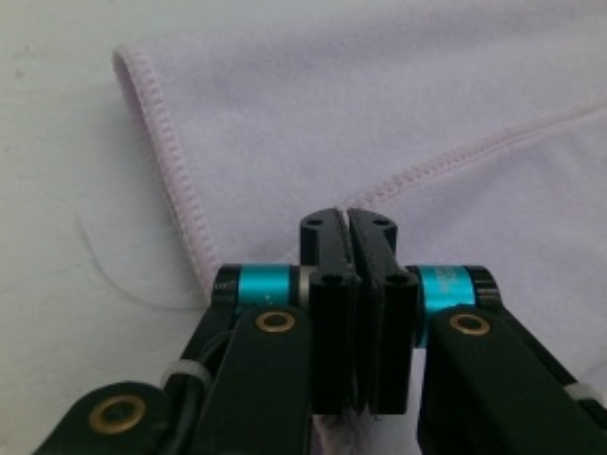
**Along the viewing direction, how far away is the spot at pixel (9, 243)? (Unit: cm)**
approximately 11.7cm

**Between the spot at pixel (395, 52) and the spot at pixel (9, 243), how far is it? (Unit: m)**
approximately 0.145m

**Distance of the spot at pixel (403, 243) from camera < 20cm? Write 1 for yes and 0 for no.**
1

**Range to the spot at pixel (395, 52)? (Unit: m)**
approximately 0.178m

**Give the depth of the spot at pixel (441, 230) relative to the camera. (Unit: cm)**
approximately 14.2cm

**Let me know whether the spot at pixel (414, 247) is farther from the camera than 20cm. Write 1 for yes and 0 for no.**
0

